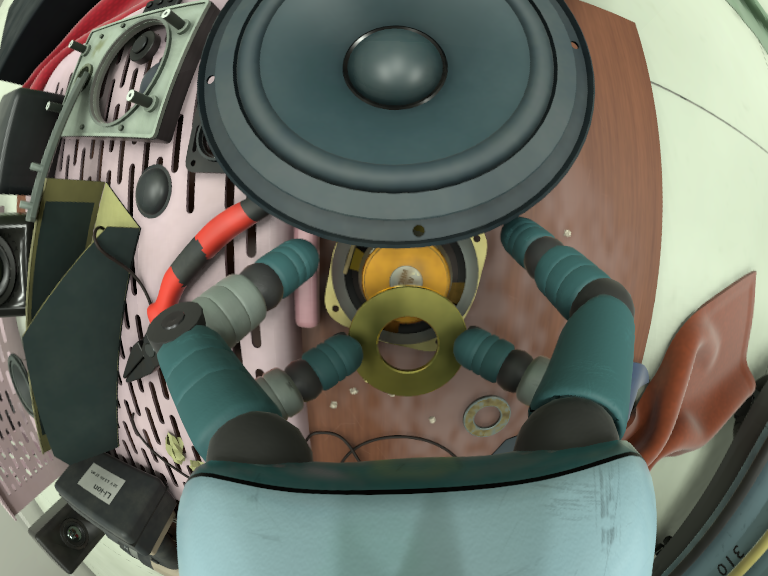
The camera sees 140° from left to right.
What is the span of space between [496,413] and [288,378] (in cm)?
14.0

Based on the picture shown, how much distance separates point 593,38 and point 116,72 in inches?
13.35

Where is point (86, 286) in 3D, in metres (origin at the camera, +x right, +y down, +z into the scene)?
(-0.183, -0.001, 0.132)

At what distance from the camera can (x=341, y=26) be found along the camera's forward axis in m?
0.100

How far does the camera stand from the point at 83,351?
0.142m

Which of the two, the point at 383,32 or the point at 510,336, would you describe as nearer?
the point at 383,32

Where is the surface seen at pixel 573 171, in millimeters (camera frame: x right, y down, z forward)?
(110, -68, 151)

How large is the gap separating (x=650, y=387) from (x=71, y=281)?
1.377 feet

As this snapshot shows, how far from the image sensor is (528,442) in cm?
4.2

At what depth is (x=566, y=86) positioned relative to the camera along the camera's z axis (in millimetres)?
83

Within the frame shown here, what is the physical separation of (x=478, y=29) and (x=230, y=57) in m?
0.098

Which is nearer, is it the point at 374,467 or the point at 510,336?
the point at 374,467

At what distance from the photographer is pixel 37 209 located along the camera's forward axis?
4.01 inches

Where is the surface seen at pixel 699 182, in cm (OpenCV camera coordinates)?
(26.3, -8.8, 15.6)

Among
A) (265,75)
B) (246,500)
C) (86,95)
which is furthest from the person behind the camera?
(86,95)

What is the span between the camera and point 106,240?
13.3cm

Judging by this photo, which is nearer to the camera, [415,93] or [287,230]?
[415,93]

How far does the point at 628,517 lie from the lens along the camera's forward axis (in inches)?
0.86

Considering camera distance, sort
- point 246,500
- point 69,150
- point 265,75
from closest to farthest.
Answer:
point 246,500, point 265,75, point 69,150

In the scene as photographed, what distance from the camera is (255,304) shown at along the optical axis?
85 millimetres

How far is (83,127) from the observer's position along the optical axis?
0.125 metres

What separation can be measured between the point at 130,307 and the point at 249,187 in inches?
5.76

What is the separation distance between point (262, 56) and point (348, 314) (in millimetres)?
131
